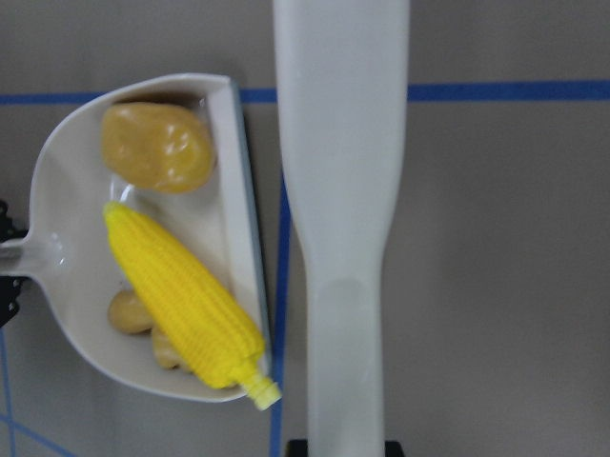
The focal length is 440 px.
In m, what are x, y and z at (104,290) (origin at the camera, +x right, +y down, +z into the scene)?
(-0.179, 0.057, 0.390)

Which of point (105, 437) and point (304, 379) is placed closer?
point (304, 379)

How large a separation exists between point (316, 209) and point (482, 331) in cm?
19.9

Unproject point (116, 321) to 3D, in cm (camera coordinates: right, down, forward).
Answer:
(-16.2, 8.1, 37.6)

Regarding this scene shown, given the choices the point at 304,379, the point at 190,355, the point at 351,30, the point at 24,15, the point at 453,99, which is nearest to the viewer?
the point at 351,30

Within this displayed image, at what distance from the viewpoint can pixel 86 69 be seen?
1.312ft

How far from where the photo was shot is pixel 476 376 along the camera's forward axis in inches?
10.98

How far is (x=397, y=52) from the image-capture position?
0.113 m

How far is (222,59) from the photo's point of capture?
0.329 metres

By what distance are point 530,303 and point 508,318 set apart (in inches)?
0.62

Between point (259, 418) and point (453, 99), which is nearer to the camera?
point (453, 99)

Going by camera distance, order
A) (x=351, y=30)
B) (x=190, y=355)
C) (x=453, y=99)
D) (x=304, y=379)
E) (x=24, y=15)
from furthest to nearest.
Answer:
(x=24, y=15)
(x=304, y=379)
(x=190, y=355)
(x=453, y=99)
(x=351, y=30)

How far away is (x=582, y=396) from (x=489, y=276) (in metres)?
0.085

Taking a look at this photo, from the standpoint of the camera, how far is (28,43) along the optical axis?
433mm

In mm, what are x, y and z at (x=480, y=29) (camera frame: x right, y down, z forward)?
(98, -111, 247)

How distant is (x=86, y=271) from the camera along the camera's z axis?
0.387 meters

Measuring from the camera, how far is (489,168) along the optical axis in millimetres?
256

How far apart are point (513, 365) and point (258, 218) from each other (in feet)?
0.651

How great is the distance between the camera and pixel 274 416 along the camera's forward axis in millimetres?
360

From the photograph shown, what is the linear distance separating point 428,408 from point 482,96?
0.204 m

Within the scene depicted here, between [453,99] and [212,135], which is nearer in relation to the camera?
[453,99]

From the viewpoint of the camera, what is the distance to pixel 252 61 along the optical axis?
1.043 feet

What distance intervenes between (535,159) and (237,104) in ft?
0.651
